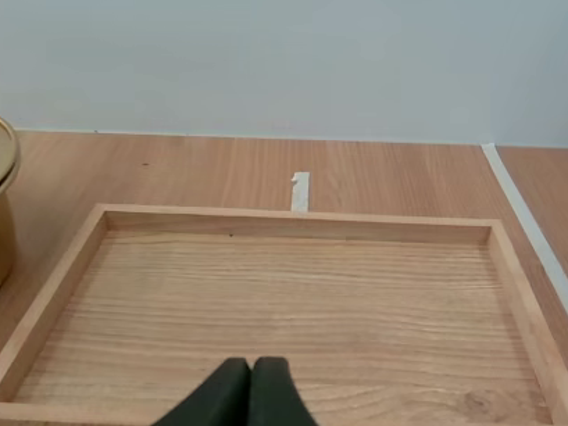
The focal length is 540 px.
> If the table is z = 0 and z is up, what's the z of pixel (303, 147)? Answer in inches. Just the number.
0.0
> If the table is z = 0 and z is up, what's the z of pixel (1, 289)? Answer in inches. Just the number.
0.0
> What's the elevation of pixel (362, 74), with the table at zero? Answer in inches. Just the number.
2.3
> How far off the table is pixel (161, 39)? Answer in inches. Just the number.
3.3
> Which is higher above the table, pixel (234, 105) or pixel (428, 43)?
pixel (428, 43)
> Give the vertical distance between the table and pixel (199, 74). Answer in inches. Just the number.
2.2
